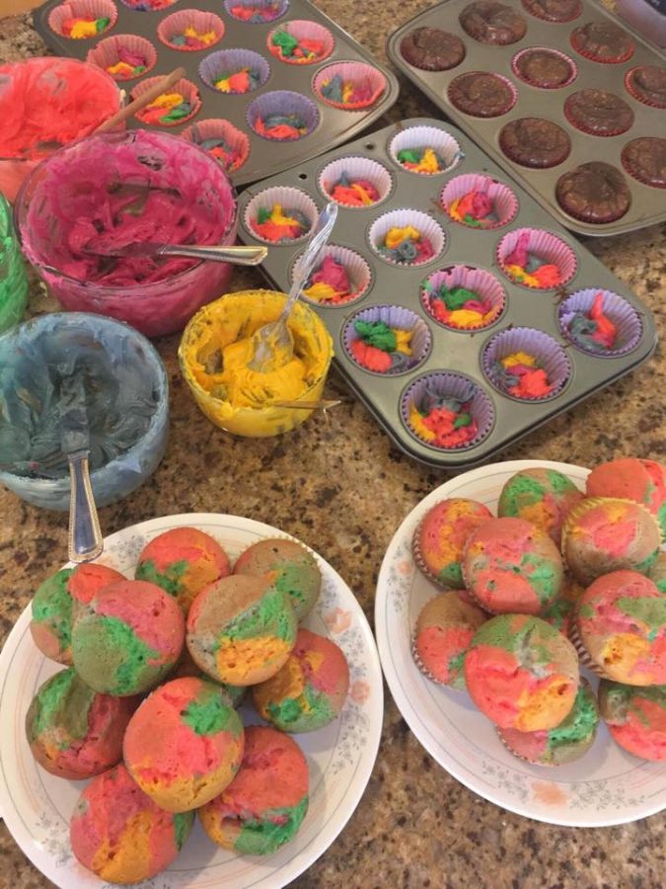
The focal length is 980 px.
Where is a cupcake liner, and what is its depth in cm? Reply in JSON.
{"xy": [449, 390], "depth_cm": 75.0}
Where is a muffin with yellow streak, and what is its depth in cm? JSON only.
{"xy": [242, 629], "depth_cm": 52.9}
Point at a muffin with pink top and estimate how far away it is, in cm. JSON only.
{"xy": [512, 567], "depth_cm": 56.4}
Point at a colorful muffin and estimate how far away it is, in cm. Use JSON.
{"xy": [184, 744], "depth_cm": 50.6}
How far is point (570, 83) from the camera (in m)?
0.917
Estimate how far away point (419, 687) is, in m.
0.599
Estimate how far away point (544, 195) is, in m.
0.846
